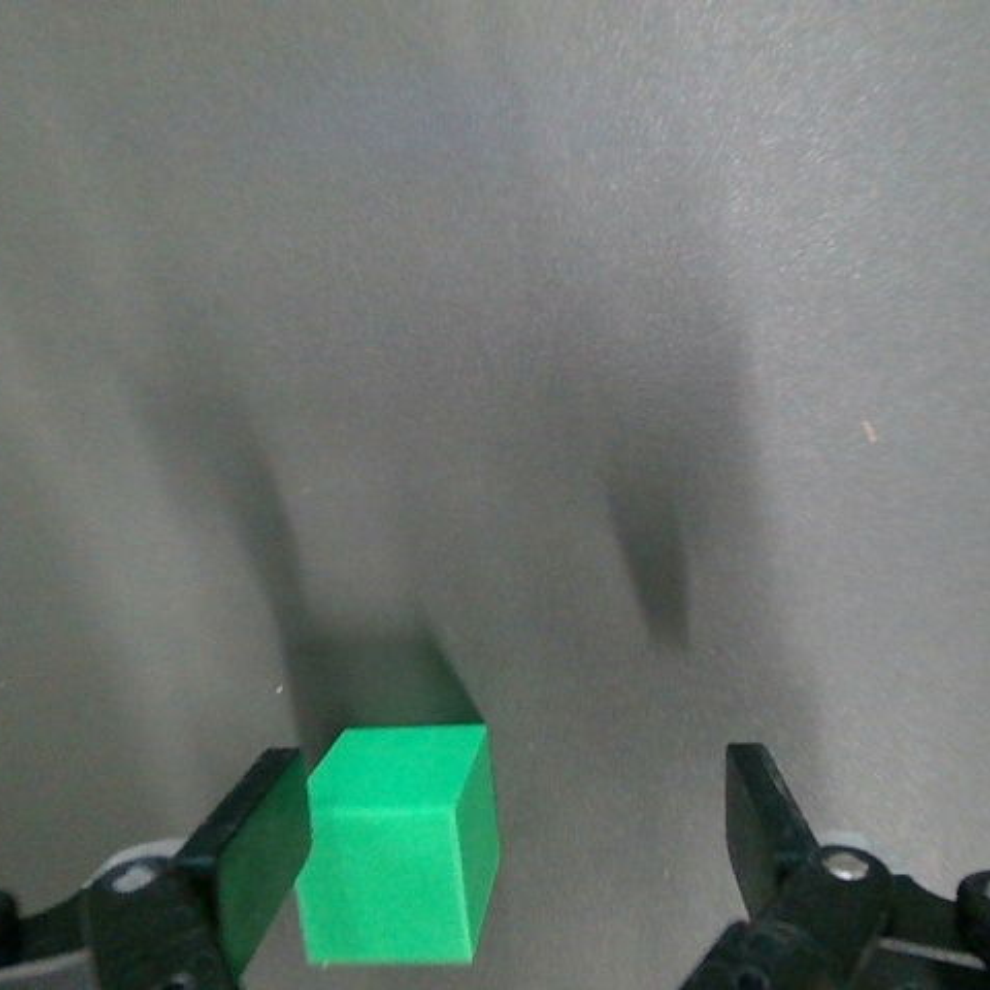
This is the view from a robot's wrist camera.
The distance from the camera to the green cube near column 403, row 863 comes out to 151 mm.
